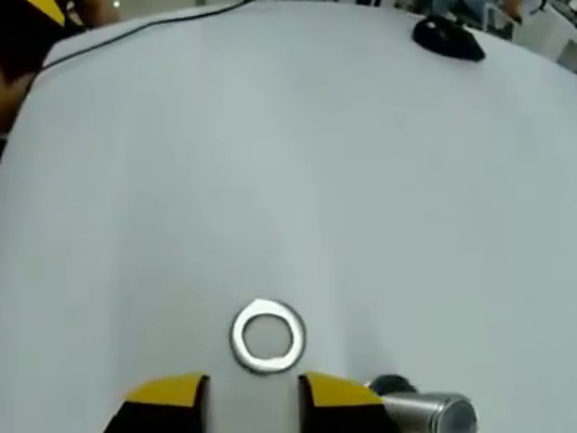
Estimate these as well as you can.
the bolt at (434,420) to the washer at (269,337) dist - 0.09 meters
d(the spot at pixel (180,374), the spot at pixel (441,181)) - 0.20 meters
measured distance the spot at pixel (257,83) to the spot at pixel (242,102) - 0.03 meters
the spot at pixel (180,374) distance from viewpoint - 0.12 meters
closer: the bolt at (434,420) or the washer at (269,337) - the bolt
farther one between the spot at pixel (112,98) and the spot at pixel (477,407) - the spot at pixel (112,98)
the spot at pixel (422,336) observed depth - 0.15 meters
